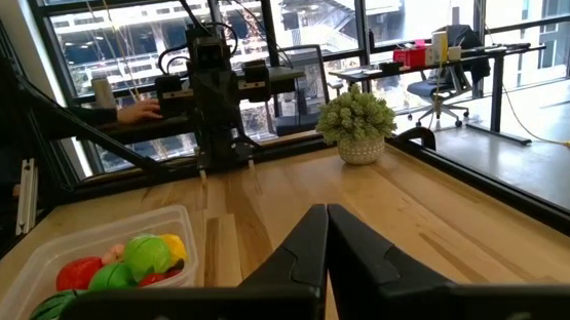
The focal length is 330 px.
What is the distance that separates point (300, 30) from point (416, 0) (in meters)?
1.47

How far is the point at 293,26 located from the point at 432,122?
1906mm

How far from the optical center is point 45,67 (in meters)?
3.25

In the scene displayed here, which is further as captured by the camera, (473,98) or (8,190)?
(473,98)

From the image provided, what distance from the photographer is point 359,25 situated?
3.79 m

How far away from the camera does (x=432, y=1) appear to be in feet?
12.90

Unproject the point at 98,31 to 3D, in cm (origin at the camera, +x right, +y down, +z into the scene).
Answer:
(-188.3, -130.0, 342.2)

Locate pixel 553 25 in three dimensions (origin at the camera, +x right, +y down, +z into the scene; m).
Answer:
(3.650, -1.839, 4.369)

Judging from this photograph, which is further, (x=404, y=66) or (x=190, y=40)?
(x=404, y=66)

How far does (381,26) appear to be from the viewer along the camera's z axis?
388.5 centimetres

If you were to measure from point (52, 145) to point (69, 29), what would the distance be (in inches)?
133.24

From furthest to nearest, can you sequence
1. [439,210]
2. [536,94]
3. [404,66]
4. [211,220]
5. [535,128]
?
[536,94]
[535,128]
[404,66]
[211,220]
[439,210]

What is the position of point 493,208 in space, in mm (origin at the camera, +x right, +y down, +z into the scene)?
(292, 68, 452)

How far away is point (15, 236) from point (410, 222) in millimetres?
687

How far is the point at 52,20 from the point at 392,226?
158.62 inches

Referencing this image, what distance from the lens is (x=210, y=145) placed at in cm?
75.3

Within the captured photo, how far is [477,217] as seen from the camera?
0.44 meters

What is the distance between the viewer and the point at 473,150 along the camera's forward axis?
9.788ft

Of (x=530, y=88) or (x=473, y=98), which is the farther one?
(x=530, y=88)

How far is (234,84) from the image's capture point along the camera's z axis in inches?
22.65

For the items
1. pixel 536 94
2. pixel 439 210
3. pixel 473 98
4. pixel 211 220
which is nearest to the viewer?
pixel 439 210

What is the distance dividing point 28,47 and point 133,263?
3770 millimetres

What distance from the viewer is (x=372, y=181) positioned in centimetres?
60.4
